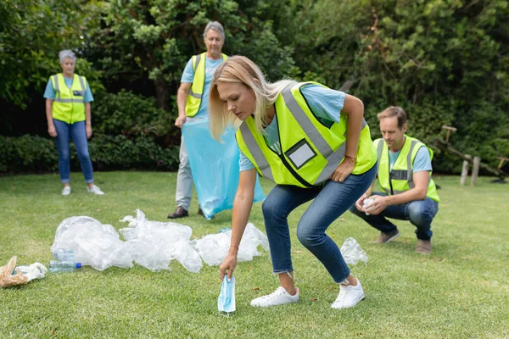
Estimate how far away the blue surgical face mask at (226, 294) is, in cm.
249.4
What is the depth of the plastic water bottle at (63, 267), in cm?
305.3
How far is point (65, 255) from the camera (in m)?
3.109
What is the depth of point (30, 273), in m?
2.859
